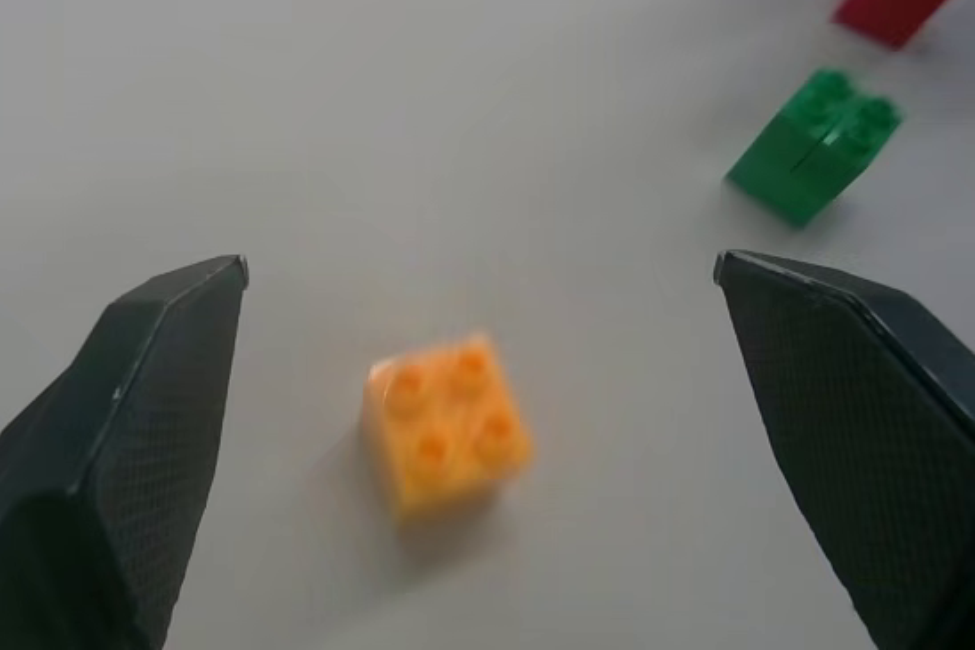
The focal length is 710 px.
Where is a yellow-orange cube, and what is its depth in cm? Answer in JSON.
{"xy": [447, 435], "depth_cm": 15.3}
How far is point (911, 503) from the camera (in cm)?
6.4
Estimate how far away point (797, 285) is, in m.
0.081
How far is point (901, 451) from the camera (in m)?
0.065
